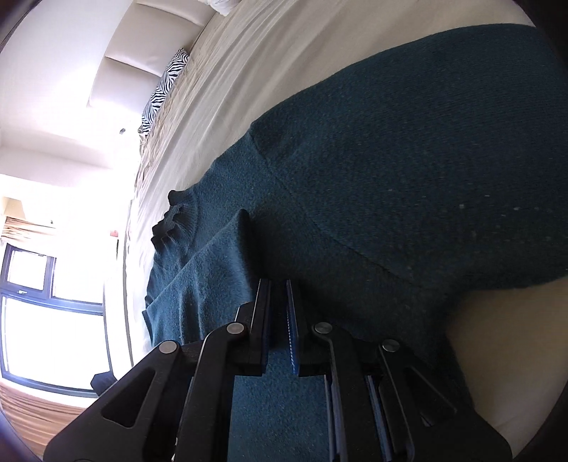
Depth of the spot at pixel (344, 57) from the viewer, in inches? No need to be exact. 4
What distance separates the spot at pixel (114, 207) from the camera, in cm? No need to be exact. 192
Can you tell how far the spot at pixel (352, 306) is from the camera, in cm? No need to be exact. 10
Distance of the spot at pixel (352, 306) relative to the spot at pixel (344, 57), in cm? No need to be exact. 16
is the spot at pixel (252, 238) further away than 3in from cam yes
